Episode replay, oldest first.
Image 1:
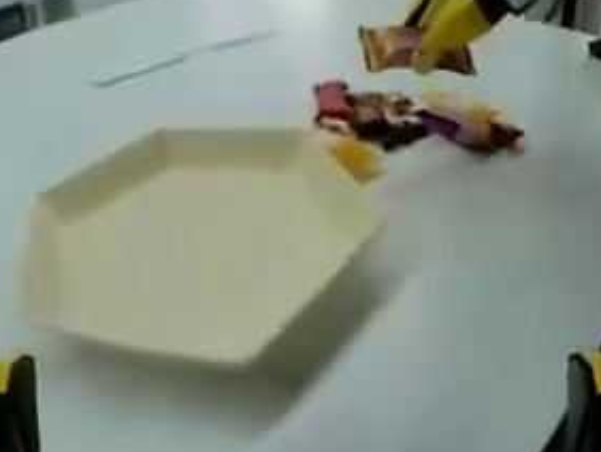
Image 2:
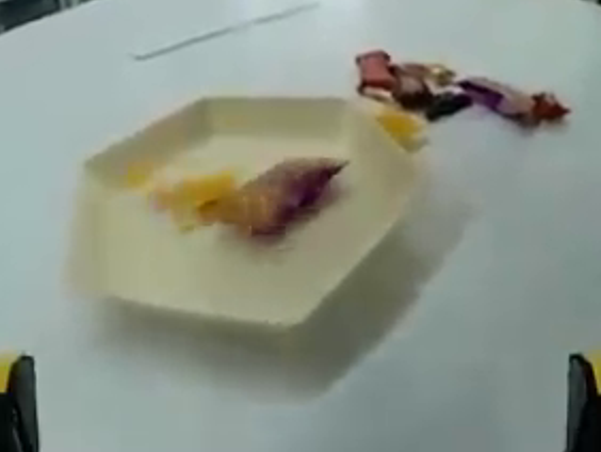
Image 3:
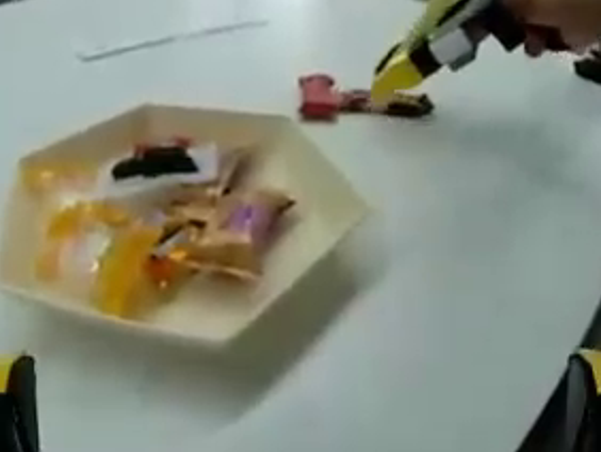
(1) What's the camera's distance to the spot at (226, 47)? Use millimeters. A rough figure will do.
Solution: 544
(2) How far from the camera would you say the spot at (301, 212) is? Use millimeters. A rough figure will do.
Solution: 279
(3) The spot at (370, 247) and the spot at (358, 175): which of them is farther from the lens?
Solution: spot at (358, 175)
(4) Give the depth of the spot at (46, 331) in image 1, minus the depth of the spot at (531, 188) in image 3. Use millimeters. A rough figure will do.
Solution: -104
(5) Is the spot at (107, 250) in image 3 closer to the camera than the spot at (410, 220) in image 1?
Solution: Yep.
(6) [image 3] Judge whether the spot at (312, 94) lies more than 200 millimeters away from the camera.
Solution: Yep.
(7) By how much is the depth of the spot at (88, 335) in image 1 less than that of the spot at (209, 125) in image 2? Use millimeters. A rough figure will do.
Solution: 147
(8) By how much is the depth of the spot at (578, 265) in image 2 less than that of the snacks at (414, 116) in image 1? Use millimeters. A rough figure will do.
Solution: 174
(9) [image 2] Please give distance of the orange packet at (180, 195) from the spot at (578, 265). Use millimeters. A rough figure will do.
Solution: 249
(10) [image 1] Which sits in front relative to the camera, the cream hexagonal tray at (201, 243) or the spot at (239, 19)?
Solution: cream hexagonal tray at (201, 243)
